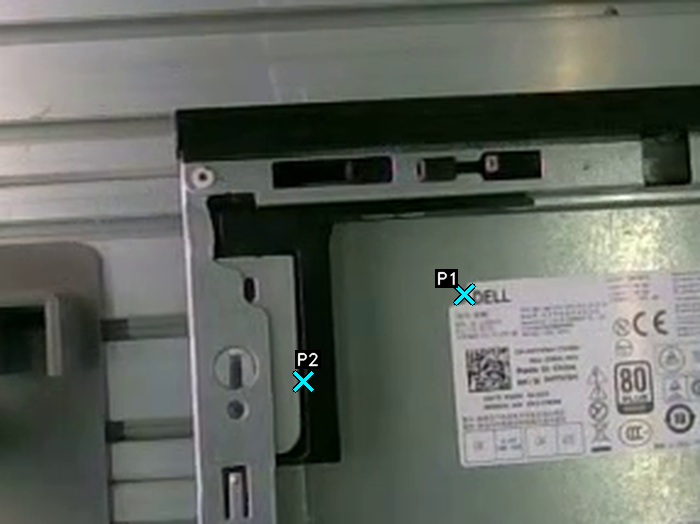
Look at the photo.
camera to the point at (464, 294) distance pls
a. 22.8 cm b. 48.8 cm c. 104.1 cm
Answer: a
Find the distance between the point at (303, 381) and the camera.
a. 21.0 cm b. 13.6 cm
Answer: a
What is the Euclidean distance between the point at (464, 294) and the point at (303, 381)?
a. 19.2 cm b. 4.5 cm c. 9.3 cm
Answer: b
